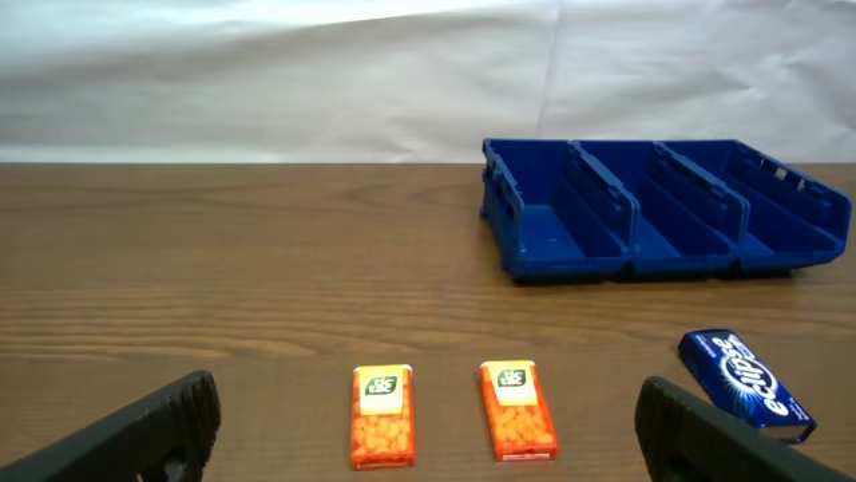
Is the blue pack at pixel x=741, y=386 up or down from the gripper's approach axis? Down
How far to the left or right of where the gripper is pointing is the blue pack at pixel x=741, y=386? Right 0.196 m
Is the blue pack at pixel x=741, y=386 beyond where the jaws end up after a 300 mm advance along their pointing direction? No
